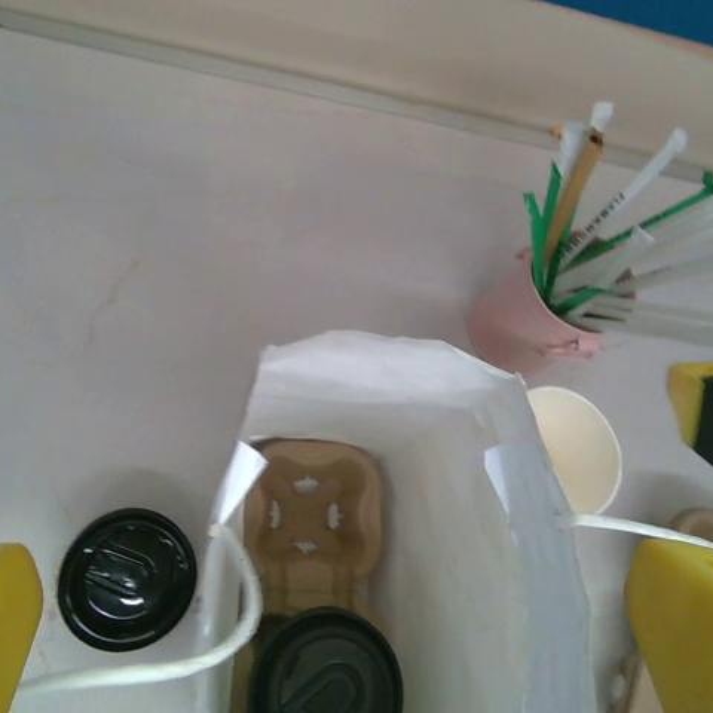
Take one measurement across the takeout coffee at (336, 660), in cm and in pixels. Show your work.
Real size ≈ 8.0 cm
Edge pixels: (254, 660), (395, 660)
Size in the image = 395 - 254 = 141 px
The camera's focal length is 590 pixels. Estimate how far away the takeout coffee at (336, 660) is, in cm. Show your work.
Distance from the camera = focal length * real size / size in the image = 590 * 8.0 / 141 = 33.5 cm
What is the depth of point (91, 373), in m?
0.471
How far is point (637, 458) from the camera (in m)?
0.545
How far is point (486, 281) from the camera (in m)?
0.575
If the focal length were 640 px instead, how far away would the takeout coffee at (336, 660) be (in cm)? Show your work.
Distance from the camera = focal length * real size / size in the image = 640 * 8.0 / 141 = 36.3 cm
